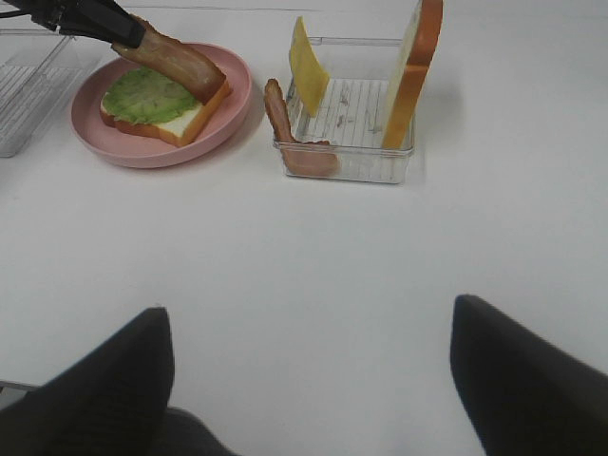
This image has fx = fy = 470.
Aligning the fingers with the bacon strip at [161, 52], as seen in the wrist camera, takes a vertical move of 4.9 centimeters up.
The side of the gripper that the bacon strip at [161, 52] is on is the left.
The forward offset of the bacon strip at [161, 52] from the gripper's fingertips along the gripper's pointing direction is 42.0 centimeters.
